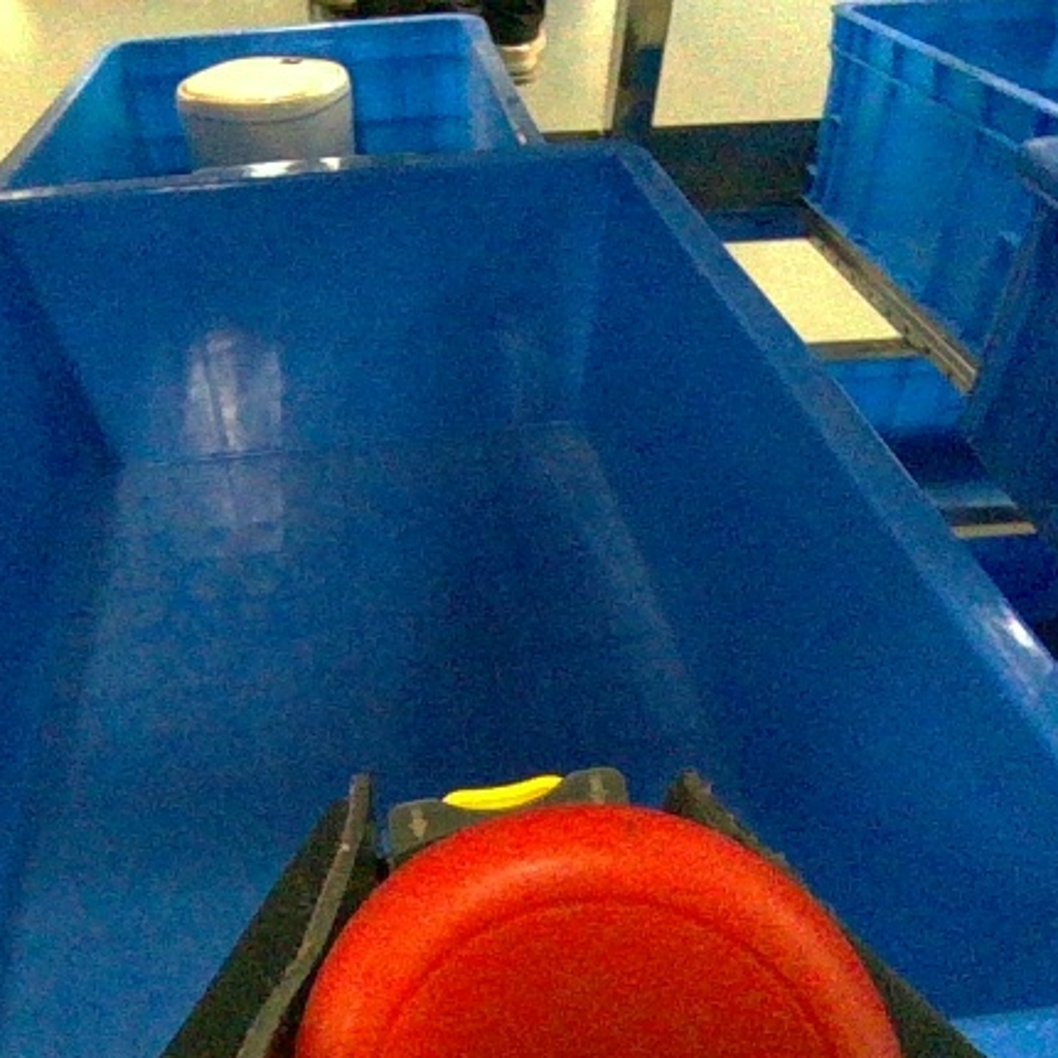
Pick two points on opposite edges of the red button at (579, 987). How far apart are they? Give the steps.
True size ≈ 3.6 cm
Edge pixels: (313, 987), (877, 987)
Apparent size = 877 - 313 = 564 px
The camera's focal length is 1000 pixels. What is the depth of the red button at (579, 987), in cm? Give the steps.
Depth = focal length × true size / apparent size = 1000 × 3.6 / 564 = 6.4 cm
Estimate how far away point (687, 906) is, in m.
0.065
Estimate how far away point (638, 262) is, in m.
0.501
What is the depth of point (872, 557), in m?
0.304
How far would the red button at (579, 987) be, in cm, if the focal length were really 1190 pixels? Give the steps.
Depth = focal length × true size / apparent size = 1190 × 3.6 / 564 = 7.6 cm
